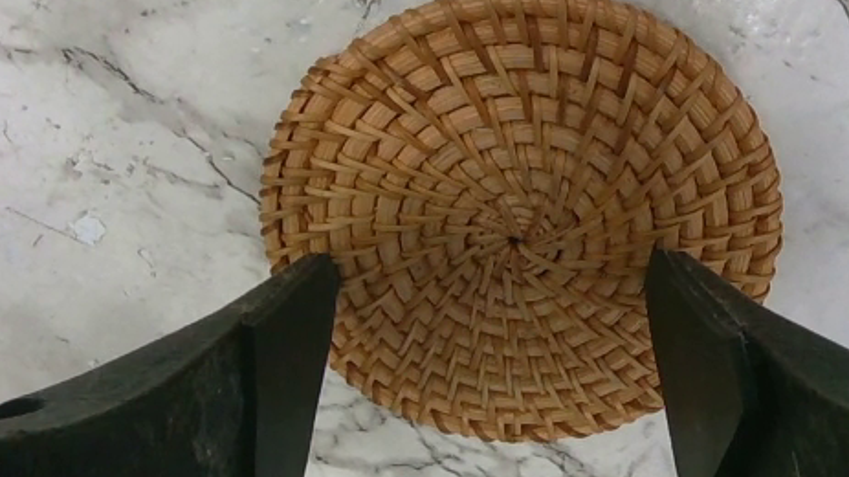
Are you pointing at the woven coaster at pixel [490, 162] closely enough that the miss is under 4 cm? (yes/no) Yes.
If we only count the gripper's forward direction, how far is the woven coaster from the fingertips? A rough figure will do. 1 cm.
